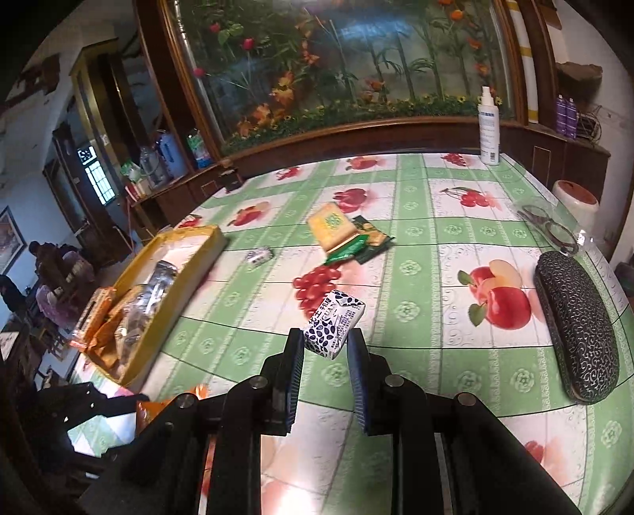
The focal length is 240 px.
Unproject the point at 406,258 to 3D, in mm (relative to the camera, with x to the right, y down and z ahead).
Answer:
(92, -16, 260)

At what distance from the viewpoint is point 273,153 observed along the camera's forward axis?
123.2 centimetres

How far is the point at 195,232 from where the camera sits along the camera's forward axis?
0.399 m

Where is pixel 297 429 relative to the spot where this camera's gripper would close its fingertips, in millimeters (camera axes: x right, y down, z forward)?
(-20, 80, 25)

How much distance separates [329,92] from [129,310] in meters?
1.271

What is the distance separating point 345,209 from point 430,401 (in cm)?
33.6

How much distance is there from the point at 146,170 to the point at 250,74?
100.3 cm

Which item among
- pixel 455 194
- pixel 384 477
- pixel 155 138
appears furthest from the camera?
pixel 155 138

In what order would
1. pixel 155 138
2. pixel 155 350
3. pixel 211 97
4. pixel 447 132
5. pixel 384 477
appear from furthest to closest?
1. pixel 155 138
2. pixel 211 97
3. pixel 447 132
4. pixel 155 350
5. pixel 384 477

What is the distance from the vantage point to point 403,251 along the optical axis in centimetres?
26.9

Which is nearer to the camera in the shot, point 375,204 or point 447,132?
point 375,204

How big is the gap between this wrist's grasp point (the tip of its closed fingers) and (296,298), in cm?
13.0

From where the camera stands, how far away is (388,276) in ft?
0.810

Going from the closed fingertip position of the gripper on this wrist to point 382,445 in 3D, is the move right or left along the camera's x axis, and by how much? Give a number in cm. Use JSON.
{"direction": "right", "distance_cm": 3.9}

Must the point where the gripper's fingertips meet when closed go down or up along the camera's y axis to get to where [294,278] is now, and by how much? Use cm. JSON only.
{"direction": "up", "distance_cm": 3.0}

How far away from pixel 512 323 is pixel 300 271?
23.3 centimetres

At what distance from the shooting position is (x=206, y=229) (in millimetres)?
386

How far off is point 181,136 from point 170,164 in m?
0.233

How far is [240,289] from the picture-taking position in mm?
294

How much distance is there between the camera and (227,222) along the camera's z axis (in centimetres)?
46.9

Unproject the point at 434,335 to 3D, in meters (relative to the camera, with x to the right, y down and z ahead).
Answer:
(0.091, 0.052, 0.183)

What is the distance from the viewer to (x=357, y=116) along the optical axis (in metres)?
1.050

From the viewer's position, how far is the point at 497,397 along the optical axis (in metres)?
0.127

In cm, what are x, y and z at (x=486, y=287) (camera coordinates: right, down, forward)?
(15.8, 1.4, 19.8)

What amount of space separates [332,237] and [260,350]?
0.147m

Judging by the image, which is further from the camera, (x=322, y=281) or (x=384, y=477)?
(x=322, y=281)

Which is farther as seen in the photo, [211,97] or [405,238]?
[211,97]
